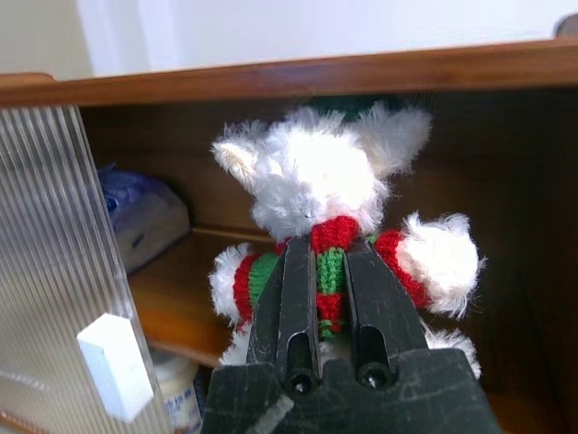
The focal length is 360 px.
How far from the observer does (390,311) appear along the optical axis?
0.241 feet

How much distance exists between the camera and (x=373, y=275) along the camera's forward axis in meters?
0.084

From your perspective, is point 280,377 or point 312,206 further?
point 312,206

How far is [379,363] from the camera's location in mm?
68

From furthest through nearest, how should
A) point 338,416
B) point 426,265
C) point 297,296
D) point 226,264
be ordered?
point 226,264 → point 426,265 → point 297,296 → point 338,416

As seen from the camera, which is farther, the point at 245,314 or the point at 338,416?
the point at 245,314

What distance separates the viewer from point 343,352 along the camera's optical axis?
3.29 inches

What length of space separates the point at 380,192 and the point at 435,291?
1.34 inches

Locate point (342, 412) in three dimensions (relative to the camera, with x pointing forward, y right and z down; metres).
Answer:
(0.056, 0.008, 0.031)

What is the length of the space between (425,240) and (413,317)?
0.122 ft

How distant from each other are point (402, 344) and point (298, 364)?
2.0cm

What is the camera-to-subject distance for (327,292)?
9.1cm

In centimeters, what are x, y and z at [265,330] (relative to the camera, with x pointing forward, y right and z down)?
(7.4, -0.5, 2.3)

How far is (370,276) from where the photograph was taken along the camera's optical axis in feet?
0.276

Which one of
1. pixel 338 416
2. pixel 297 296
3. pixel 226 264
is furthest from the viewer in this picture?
pixel 226 264

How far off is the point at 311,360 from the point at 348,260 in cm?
3.0

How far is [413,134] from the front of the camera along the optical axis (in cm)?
11.4

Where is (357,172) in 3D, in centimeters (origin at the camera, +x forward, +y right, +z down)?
(10.9, 2.0, -1.3)

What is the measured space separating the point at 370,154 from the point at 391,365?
68 millimetres

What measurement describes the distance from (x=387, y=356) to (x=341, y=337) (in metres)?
0.021

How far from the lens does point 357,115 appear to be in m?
0.115

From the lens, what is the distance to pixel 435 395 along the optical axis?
58 millimetres

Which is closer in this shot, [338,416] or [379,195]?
[338,416]
